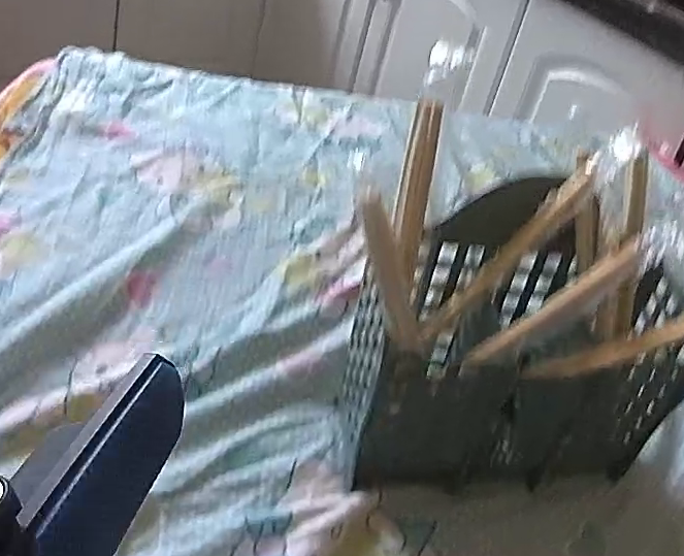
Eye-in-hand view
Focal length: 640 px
Operator: the spot at x=508, y=532 further from lens than the spot at x=280, y=34
Robot: No.
Operator: the spot at x=144, y=303 further from lens than the spot at x=41, y=130
Robot: No.
Operator: the spot at x=192, y=438 further from lens than the spot at x=129, y=255
Robot: No.
Operator: How far does the camera sit from the spot at x=641, y=261? No need to be exact.
Robot: About 228mm.
